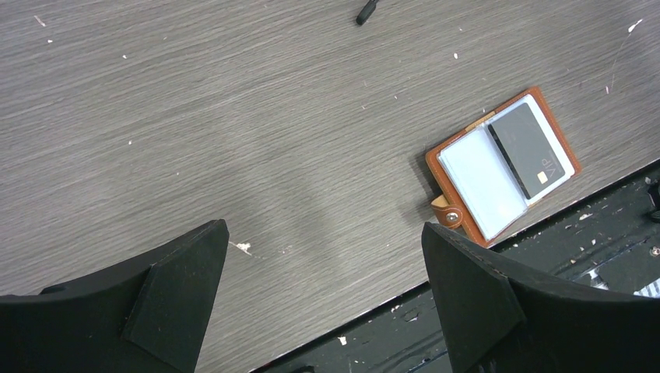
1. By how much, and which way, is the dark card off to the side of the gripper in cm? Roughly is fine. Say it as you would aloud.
Right by nineteen centimetres.
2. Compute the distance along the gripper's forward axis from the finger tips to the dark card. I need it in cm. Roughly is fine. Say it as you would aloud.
Seventeen centimetres.
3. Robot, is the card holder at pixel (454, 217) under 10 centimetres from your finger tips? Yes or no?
No.
